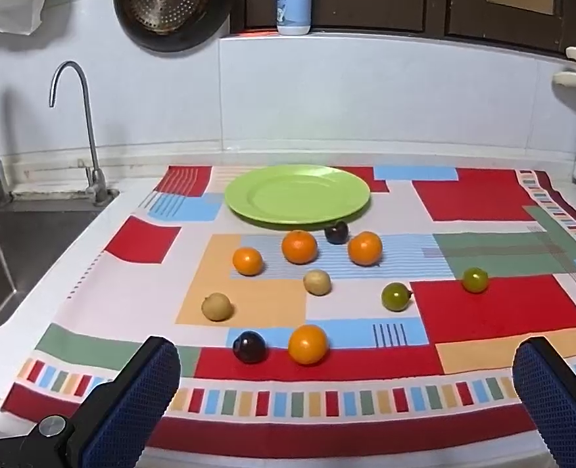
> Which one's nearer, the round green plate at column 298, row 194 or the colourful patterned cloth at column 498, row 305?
The colourful patterned cloth
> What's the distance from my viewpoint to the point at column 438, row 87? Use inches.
25 in
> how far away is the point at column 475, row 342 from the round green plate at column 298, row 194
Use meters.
0.37 m
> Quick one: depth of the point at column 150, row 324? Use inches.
15 in
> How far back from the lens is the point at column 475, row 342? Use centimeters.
34 cm
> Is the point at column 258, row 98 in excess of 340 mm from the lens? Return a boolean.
True
